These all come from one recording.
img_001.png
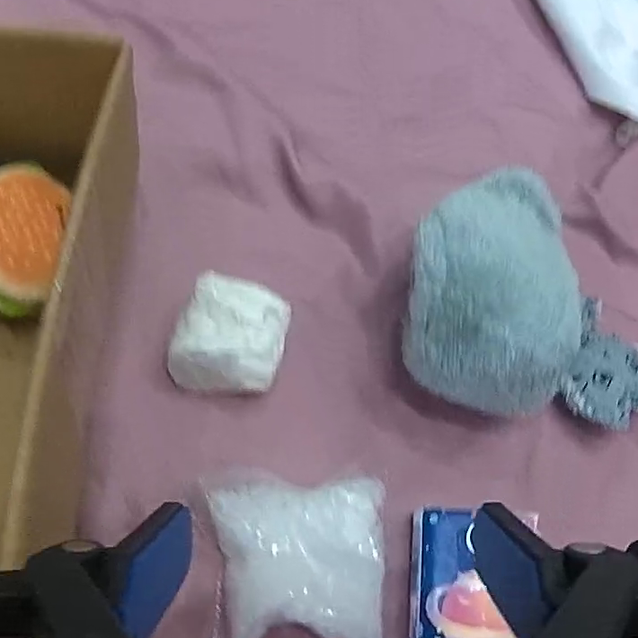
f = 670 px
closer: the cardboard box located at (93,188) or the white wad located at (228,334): the cardboard box
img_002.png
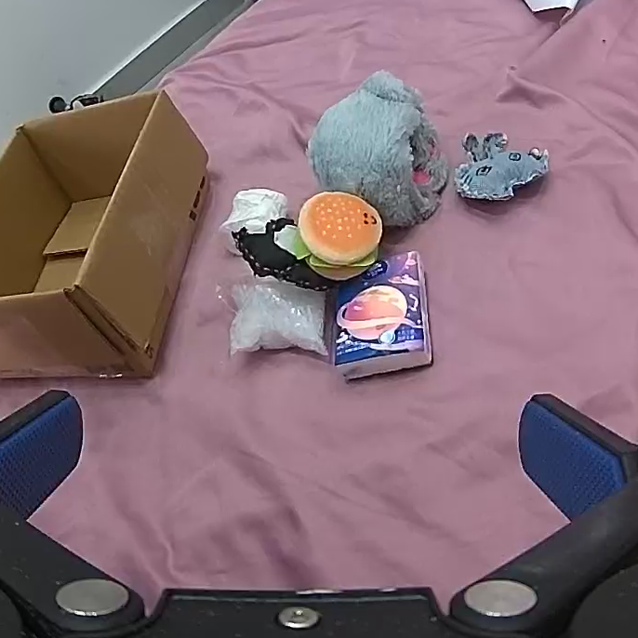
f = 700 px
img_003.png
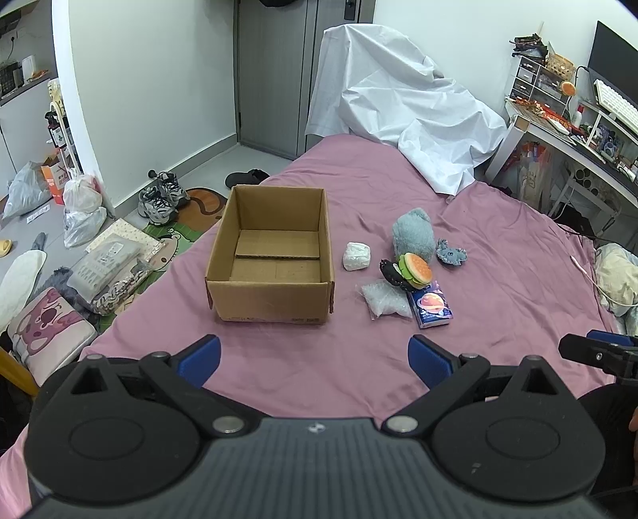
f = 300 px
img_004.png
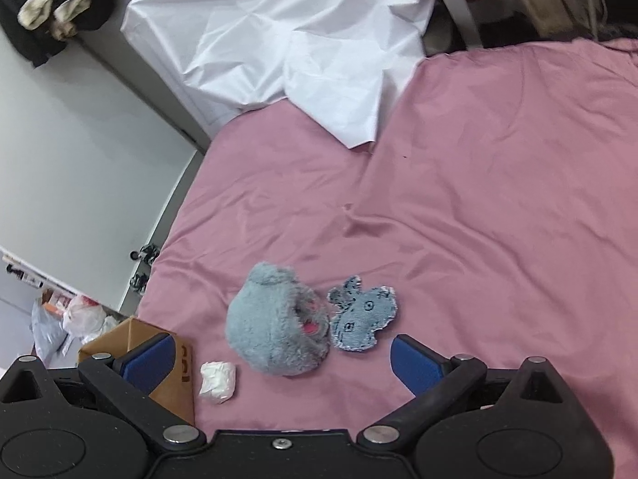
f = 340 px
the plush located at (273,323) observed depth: 0.262 m
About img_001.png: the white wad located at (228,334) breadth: 0.043 m
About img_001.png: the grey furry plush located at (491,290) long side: 0.101 m
